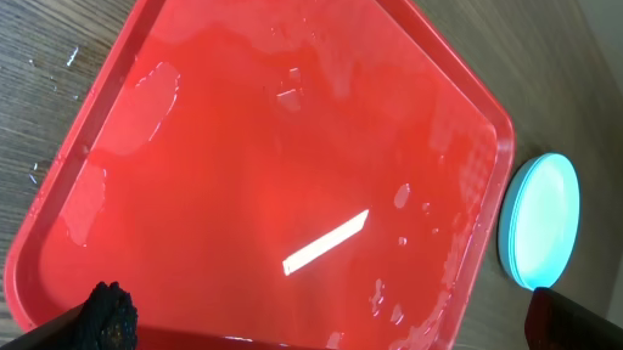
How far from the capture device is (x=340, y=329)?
33.2 centimetres

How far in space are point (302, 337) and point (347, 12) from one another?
0.819 ft

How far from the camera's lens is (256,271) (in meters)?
0.275

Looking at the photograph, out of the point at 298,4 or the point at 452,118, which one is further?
the point at 452,118

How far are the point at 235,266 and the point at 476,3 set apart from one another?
34.4cm

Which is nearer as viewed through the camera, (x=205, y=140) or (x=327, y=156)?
(x=205, y=140)

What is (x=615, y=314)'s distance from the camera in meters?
0.819

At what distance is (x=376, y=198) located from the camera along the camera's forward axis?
0.337 m

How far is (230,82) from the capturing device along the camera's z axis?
245 millimetres

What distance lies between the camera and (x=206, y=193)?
246 mm

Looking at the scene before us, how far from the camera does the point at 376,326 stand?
1.179 ft

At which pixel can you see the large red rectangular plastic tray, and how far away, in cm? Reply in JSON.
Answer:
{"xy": [243, 144], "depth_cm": 25.6}

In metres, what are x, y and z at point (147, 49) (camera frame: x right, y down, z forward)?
(-0.088, -0.068, 0.215)

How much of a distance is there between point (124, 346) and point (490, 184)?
433mm

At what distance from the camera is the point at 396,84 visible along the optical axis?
33.2 centimetres

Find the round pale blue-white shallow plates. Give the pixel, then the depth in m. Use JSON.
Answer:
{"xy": [542, 220], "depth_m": 0.534}

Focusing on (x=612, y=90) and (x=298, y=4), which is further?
(x=612, y=90)

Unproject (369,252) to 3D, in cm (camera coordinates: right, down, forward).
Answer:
(5.0, 6.7, 34.0)

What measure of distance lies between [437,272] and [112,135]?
0.329 metres
